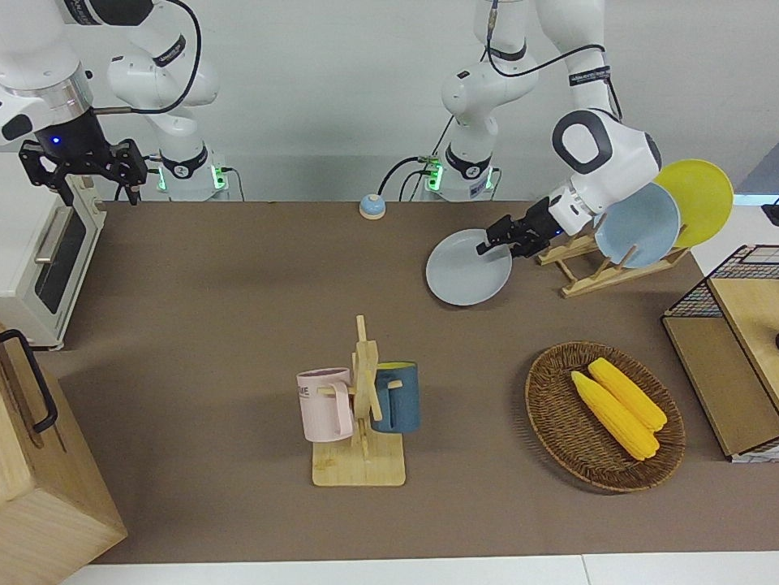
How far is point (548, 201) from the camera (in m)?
0.960
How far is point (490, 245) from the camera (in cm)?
101.6
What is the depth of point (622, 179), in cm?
84.5
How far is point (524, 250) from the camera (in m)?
1.031
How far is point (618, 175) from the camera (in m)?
0.845
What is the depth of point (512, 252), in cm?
106.2
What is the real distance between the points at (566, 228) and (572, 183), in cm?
8.9
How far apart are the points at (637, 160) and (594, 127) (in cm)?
8.9
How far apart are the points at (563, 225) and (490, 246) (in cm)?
16.4
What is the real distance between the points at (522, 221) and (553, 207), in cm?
9.8
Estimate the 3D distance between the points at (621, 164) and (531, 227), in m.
0.183
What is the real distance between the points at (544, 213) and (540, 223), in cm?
1.9
